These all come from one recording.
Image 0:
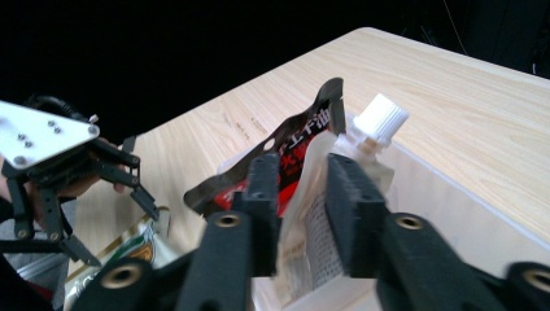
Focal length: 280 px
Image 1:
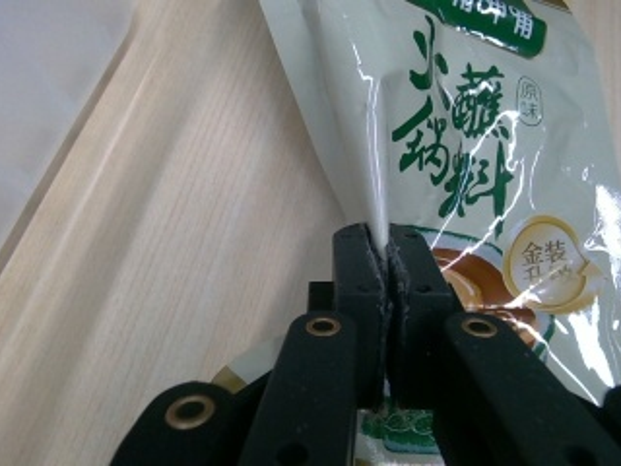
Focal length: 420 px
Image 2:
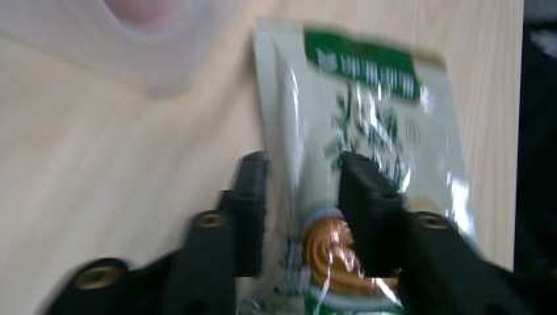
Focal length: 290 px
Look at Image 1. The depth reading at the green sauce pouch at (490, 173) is 10.5 cm.
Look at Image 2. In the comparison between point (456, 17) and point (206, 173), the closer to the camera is point (206, 173).
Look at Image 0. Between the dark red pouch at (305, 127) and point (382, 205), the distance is 11.3 cm.
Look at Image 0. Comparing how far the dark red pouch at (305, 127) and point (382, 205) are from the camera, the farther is the dark red pouch at (305, 127).
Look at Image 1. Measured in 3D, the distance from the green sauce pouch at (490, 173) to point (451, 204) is 1.6 cm.
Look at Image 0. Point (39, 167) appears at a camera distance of 24.5 cm.
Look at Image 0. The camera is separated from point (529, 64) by 99.6 cm.
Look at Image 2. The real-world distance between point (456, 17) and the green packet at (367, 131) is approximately 13.8 cm.
